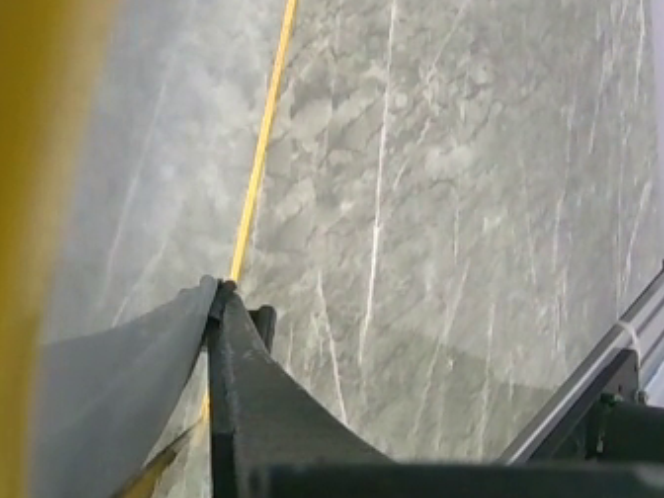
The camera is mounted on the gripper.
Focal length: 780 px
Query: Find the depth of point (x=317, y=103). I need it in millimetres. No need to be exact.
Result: The distance from the camera to point (x=317, y=103) comes out to 294 mm.
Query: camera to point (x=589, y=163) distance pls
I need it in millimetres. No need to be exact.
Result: The range from the camera to point (x=589, y=163) is 566 mm.
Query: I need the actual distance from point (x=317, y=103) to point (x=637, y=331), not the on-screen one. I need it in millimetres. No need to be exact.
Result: The 3D distance between point (x=317, y=103) and point (x=637, y=331) comes to 468 mm.
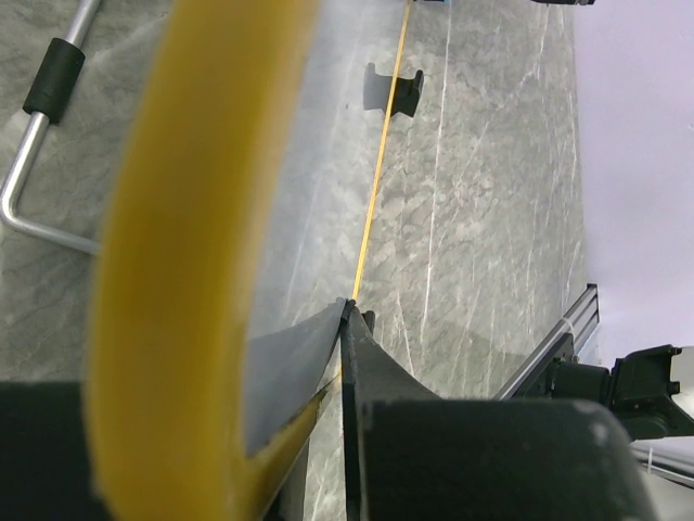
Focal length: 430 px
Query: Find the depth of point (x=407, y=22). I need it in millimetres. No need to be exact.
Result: The distance from the camera to point (x=407, y=22) comes out to 298 mm.
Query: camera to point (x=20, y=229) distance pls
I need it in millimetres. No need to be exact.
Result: The range from the camera to point (x=20, y=229) is 137 mm.
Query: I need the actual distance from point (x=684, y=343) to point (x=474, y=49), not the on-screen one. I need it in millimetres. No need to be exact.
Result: The 3D distance between point (x=684, y=343) and point (x=474, y=49) comes to 609 mm.
